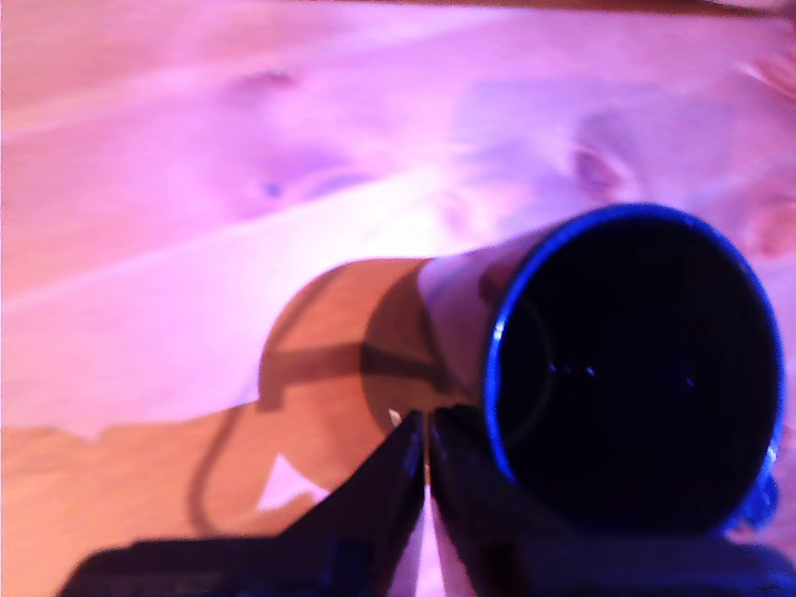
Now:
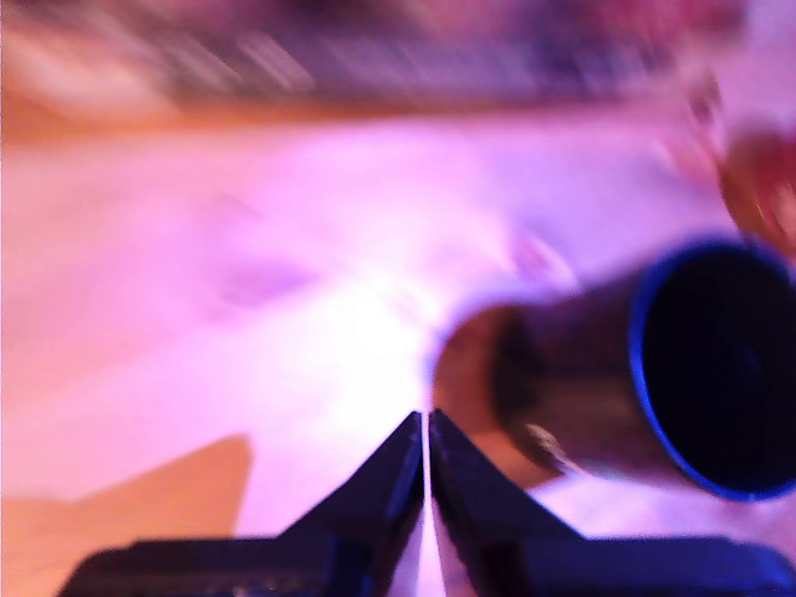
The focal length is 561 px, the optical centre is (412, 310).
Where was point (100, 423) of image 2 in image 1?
[113, 314]
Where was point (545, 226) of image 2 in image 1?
[619, 138]
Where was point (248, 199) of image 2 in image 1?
[288, 70]
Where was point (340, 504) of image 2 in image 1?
on the gripper
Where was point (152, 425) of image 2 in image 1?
[172, 322]
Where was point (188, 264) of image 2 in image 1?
[217, 141]
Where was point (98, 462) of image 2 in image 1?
[111, 357]
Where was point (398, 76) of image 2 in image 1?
out of view
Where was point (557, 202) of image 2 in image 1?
[636, 110]
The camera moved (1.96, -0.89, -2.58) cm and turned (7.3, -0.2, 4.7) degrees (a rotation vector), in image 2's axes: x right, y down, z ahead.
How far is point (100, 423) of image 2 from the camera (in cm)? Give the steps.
In image 1: (113, 314)
Lens distortion: small
Without the rotation = (113, 314) rotated by (-7.3, 0.2, -4.7) degrees = (116, 411)
Shift in x = 116 − 100 = 16 px
Pixels from centre = 116 − 412 = -296 px
Depth = (focal length × move right − pixels from centre × move ahead) ÷ shift = (561 × 1.96 − (-296) × (-2.58)) ÷ 16 = (1099.56 − 763.68) ÷ 16 = 335.88 ÷ 16 = 21.0 cm
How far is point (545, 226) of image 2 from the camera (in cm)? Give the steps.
In image 1: (619, 138)
Lens distortion: small
Without the rotation = (619, 138) rotated by (-7.3, 0.2, -4.7) degrees = (603, 198)
Shift in x = 603 − 545 = 58 px
Pixels from centre = 603 − 412 = 191 px
Depth = (focal length × move right − pixels from centre × move ahead) ÷ shift = (561 × 1.96 − 191 × (-2.58)) ÷ 58 = (1099.56 − (-492.78)) ÷ 58 = 1592.34 ÷ 58 = 27.5 cm
